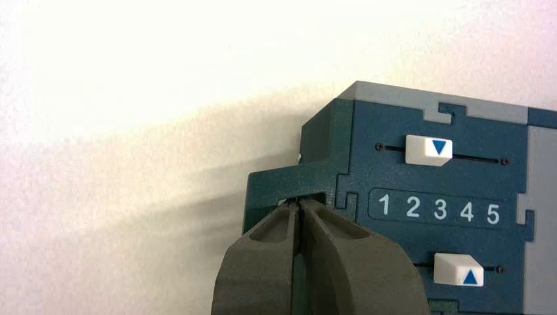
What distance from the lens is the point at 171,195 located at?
0.689 ft

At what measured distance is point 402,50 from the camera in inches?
9.70

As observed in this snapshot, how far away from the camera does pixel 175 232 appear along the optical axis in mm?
208

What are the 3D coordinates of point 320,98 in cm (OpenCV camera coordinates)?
(3.5, -5.0, 23.3)

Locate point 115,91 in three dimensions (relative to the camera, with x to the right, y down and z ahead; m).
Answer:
(-0.121, -0.050, 0.211)

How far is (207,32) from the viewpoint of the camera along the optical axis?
0.737 ft

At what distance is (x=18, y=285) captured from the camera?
191 mm

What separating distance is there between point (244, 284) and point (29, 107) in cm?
22.5

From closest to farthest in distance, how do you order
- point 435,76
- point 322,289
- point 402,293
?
point 402,293 < point 322,289 < point 435,76

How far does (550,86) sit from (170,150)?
1.132ft

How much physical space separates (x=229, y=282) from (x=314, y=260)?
0.153 feet

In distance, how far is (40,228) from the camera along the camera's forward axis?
0.20m

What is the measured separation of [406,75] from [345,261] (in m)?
0.22

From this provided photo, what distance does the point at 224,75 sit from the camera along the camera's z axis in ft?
0.73

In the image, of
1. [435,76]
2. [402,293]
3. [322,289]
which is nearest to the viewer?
[402,293]

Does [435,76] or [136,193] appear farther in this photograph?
[435,76]

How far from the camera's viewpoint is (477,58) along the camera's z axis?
0.841 ft

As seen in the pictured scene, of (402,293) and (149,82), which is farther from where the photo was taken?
(149,82)

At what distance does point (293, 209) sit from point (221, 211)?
0.11m

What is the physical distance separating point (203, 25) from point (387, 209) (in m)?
0.19

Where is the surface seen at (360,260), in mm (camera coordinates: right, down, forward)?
(22, 27, 76)

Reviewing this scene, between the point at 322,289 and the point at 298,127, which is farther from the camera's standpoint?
the point at 298,127

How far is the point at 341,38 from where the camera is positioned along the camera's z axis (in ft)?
0.79
